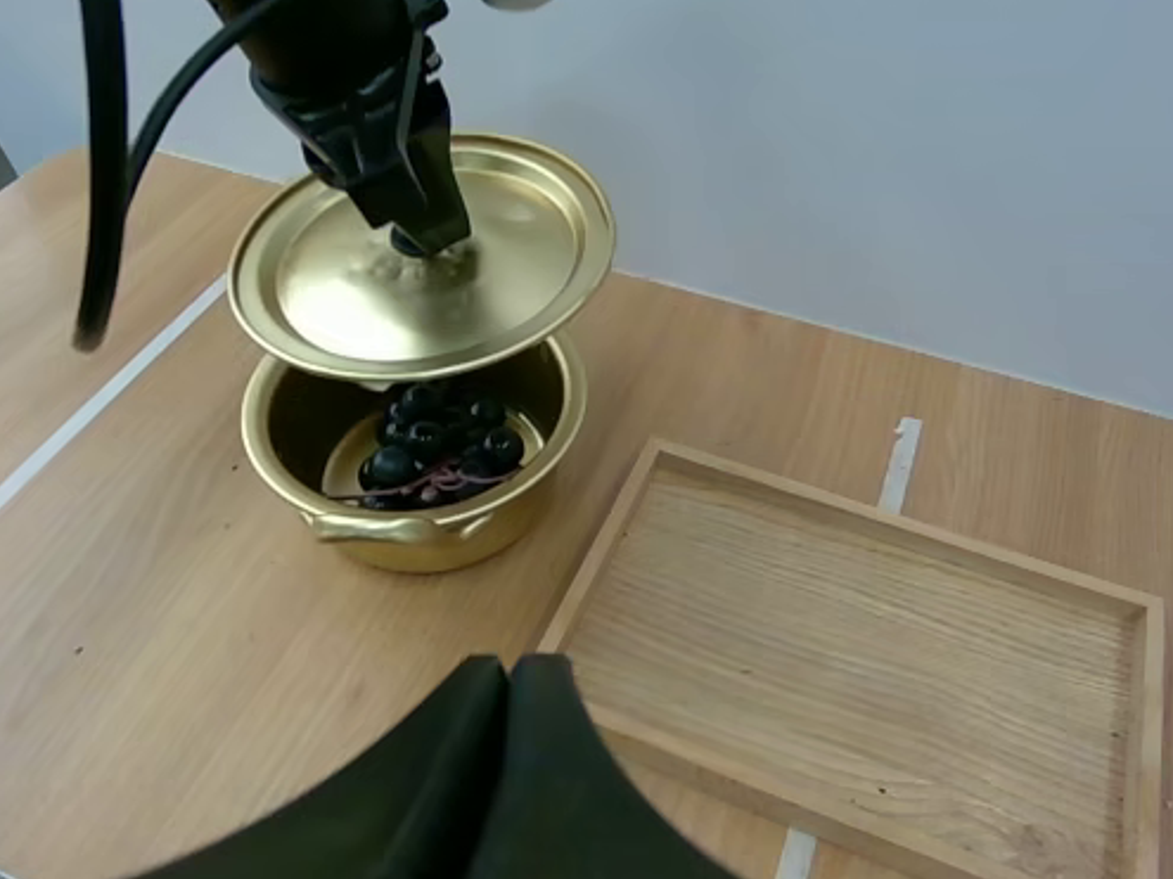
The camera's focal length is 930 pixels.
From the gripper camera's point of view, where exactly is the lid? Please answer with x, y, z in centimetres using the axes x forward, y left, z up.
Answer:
(40.1, 12.8, 6.5)
